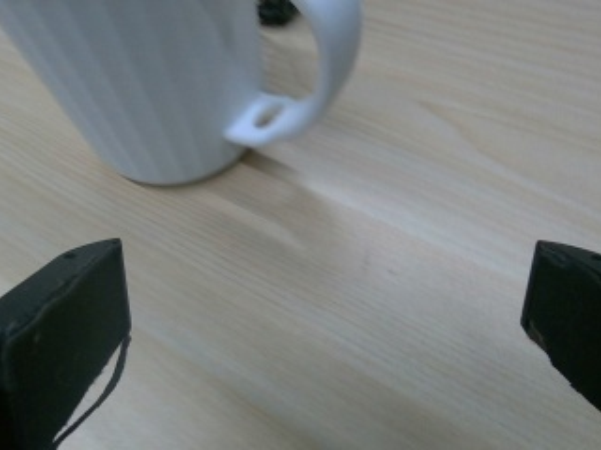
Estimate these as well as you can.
<question>What distance separates the white mug at column 145, row 83 from the camera? [inches] A rough figure will do. Just the number.</question>
<answer>5</answer>
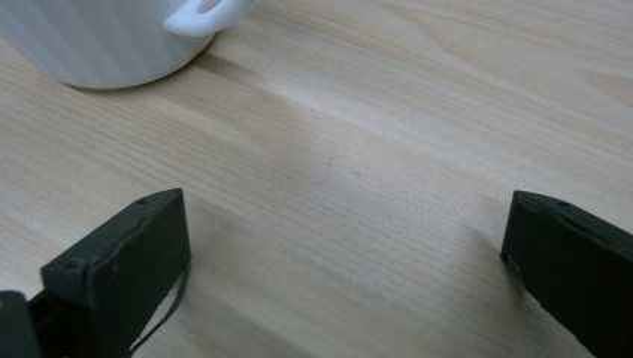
<question>What distance separates the point at column 215, row 70 from the camera? [inches] A rough figure will do. Just the number.</question>
<answer>5</answer>
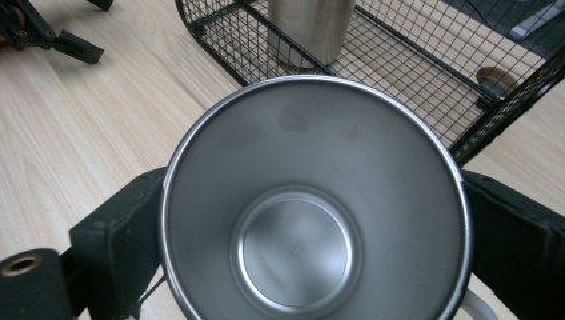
<question>What distance separates the cup at column 313, row 200 from the camera? [inches] A rough figure will do. Just the number.</question>
<answer>5</answer>
